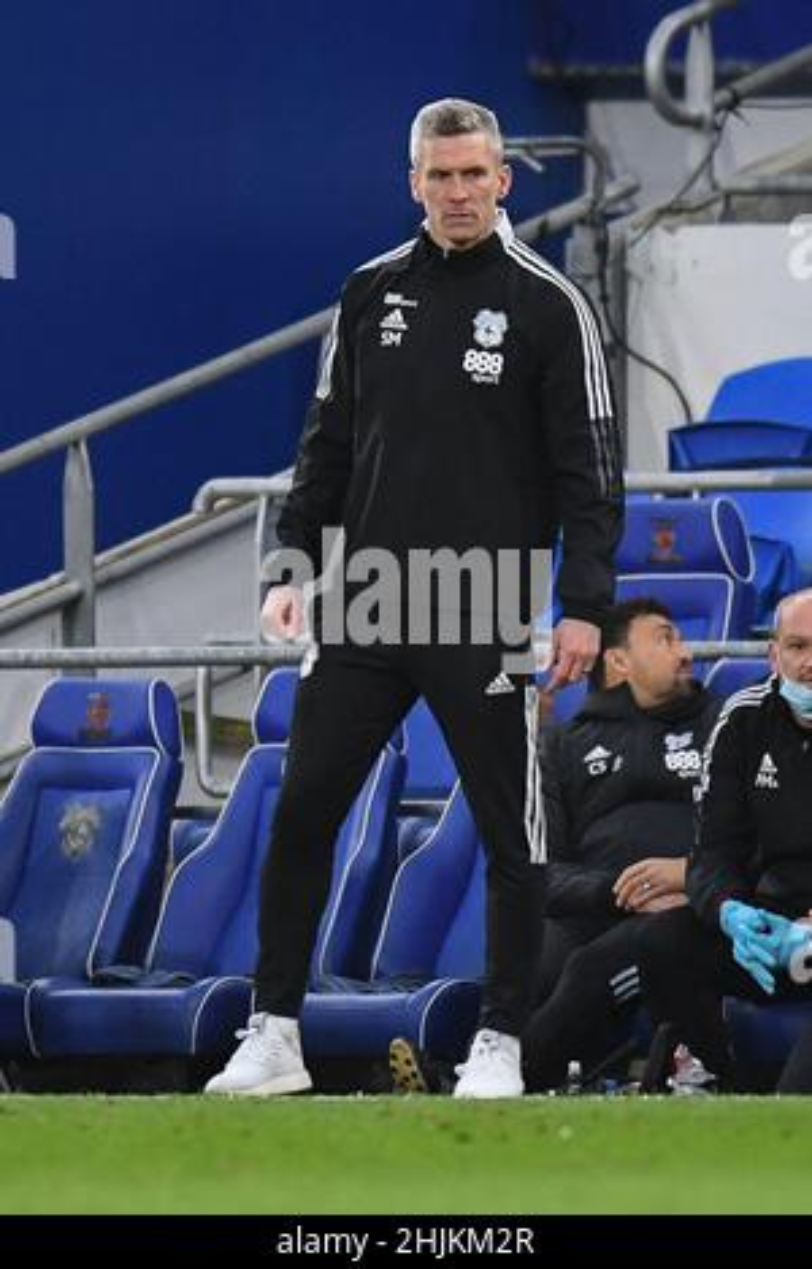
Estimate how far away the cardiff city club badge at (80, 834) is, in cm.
1115.6
